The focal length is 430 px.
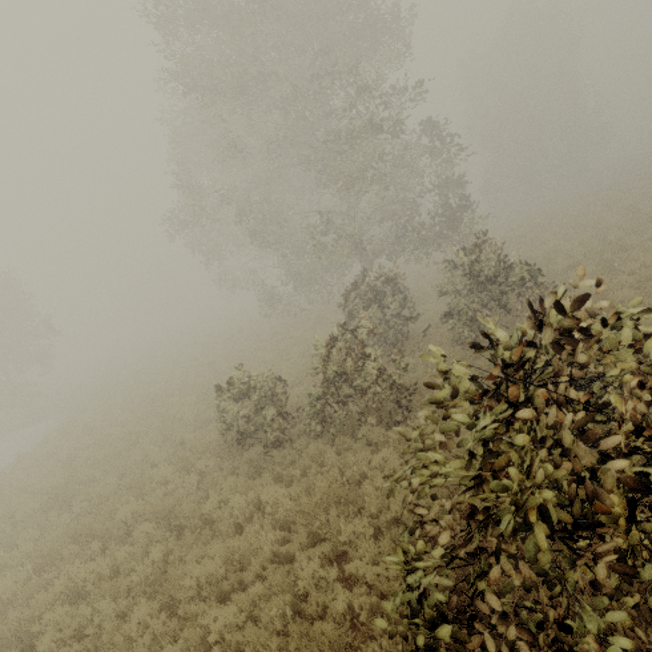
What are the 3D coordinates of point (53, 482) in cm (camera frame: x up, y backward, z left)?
(-520, -1411, 901)

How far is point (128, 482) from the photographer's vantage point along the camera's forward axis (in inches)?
474

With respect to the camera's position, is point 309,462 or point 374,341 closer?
point 309,462

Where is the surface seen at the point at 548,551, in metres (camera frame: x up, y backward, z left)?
(-1.68, -3.15, -1.66)

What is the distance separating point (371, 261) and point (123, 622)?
1889 centimetres

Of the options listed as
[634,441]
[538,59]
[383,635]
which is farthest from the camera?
[538,59]

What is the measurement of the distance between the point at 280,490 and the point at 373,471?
1.86 meters

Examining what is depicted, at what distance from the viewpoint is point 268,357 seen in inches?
805

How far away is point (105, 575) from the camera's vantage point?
26.5ft

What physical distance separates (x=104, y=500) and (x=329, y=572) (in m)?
8.62

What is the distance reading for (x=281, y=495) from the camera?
8324mm

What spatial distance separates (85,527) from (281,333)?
1686cm

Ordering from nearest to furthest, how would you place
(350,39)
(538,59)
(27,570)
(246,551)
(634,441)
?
(634,441)
(246,551)
(27,570)
(350,39)
(538,59)

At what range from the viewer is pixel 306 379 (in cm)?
1556

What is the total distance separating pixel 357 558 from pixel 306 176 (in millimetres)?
22303

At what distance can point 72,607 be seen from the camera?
7792 mm

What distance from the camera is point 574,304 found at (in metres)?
3.00

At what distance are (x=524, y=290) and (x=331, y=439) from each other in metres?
6.95

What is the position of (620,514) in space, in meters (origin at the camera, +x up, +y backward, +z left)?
(-1.15, -2.59, -1.80)

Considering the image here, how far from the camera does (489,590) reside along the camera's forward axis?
3.50 metres

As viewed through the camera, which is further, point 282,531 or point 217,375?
point 217,375

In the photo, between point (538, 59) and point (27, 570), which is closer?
point (27, 570)
